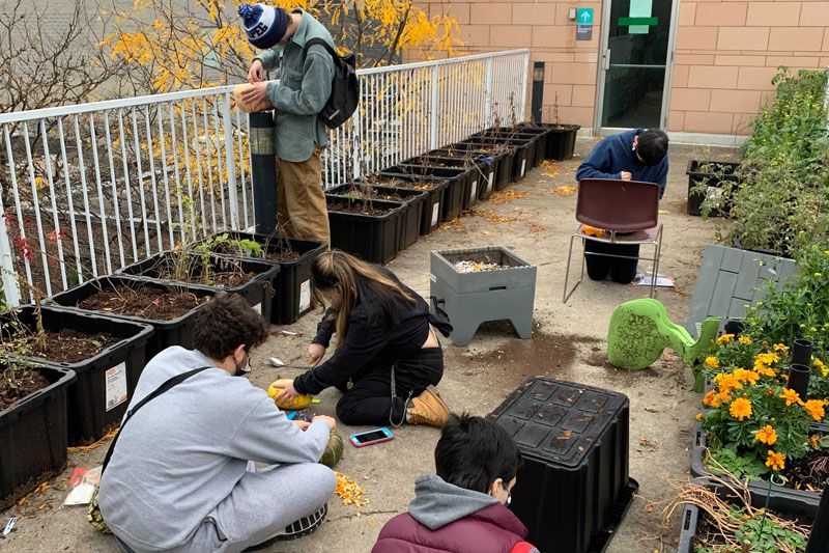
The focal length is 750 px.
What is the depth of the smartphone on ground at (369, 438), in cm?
386.3
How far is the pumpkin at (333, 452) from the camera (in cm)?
358.8
